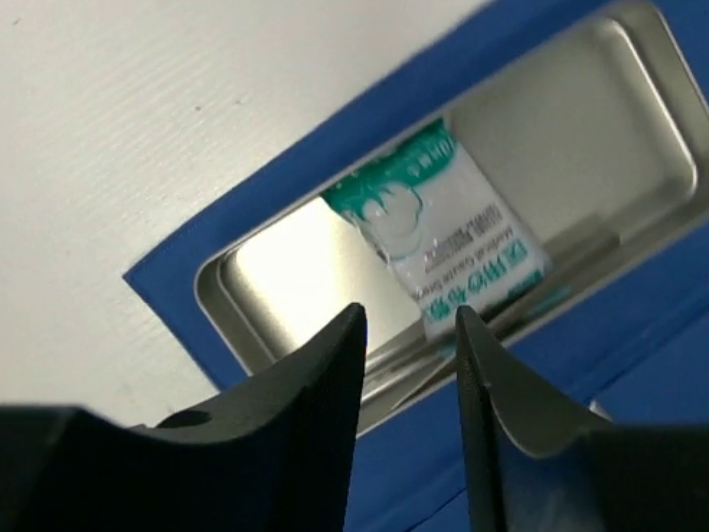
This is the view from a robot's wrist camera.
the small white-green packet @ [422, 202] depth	21 centimetres.
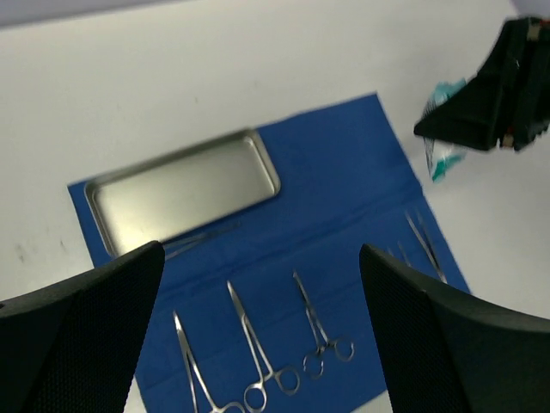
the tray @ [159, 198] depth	39 centimetres.
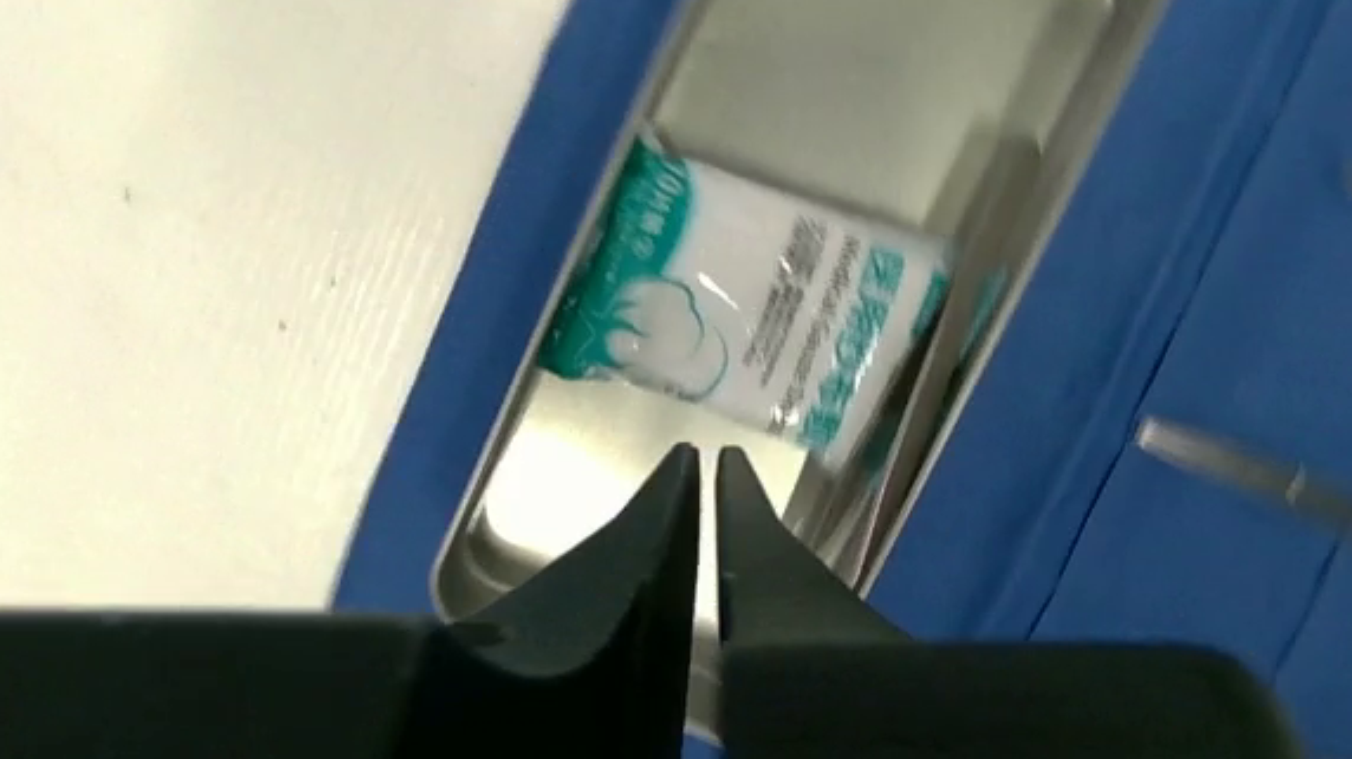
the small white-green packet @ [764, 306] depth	20 centimetres.
